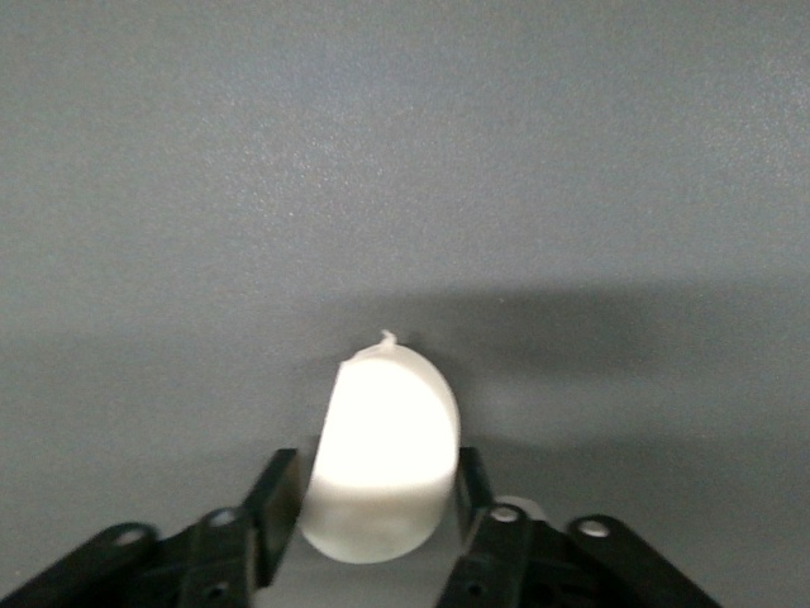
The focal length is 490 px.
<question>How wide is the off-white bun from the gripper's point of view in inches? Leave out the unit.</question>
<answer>1.6</answer>
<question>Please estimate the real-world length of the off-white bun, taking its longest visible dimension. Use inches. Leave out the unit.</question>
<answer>2.5</answer>
